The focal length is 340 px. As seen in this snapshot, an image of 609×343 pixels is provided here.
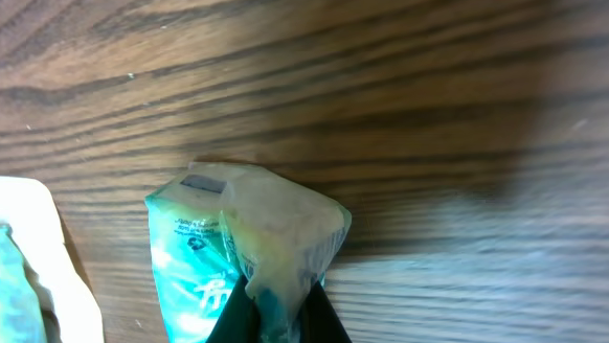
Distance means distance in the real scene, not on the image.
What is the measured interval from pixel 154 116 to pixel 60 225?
0.080 metres

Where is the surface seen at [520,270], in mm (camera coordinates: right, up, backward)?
(53, -24, -84)

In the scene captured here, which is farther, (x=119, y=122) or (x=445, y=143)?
(x=119, y=122)

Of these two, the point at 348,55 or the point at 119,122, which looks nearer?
the point at 348,55

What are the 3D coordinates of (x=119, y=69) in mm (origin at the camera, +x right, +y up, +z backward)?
(-53, 29, -95)

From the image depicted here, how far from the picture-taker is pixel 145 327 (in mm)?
154

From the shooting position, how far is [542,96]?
0.067 meters

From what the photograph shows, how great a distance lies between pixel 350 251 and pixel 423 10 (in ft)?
0.207

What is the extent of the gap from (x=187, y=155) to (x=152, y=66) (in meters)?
0.027

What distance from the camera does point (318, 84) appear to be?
0.079m

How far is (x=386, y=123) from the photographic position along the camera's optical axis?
79 mm

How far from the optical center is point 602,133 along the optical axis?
0.220 ft

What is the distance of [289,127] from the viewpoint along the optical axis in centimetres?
8.6

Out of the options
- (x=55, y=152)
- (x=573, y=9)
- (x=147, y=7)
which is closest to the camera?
(x=573, y=9)

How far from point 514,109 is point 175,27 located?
3.15 inches

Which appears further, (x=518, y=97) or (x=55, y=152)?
(x=55, y=152)

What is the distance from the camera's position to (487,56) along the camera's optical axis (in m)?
0.067

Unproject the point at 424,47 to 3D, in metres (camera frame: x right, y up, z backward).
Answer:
(0.024, 0.025, -0.069)

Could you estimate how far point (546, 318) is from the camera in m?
0.088

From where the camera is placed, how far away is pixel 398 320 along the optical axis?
103mm

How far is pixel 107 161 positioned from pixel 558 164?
127 mm

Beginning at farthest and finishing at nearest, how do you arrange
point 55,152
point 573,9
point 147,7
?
point 55,152 > point 147,7 > point 573,9

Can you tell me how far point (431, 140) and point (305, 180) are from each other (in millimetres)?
33
